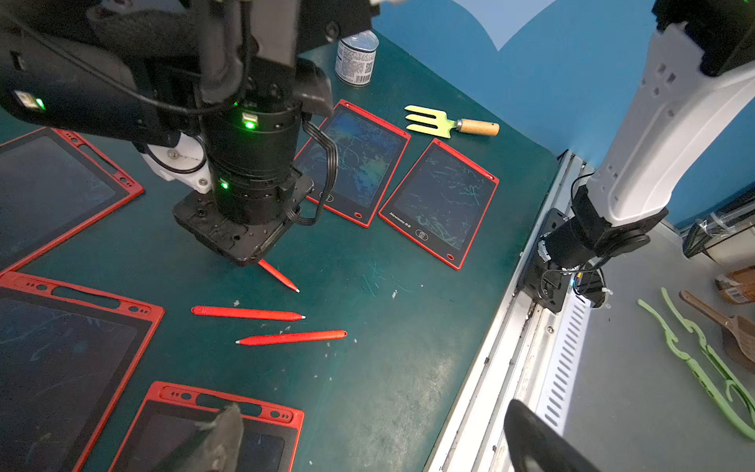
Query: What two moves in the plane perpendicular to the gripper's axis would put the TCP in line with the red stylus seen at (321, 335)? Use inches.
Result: Move the gripper 2.3 in left and 4.6 in down.
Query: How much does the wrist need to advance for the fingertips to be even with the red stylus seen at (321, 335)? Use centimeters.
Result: Approx. 16.5 cm.
